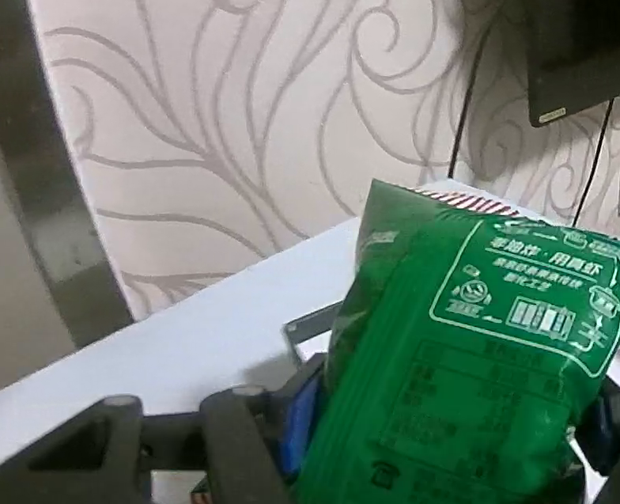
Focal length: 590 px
Q: What depth does the camera see pixel x=351, y=453 at? Answer in inches. No need to be exact. Don't use digits.
A: four inches
Q: How far back from the lens is pixel x=568, y=428? Answer in inches. No need to be exact. Don't use digits.
A: four inches
Q: I need to know: is pixel x=518, y=29 over 41 inches from the camera? Answer yes or no.
A: no
Q: Work out how far pixel x=221, y=88 is from pixel x=568, y=428. Answer in inches. No need to be exact. Don't use digits.
A: eighteen inches
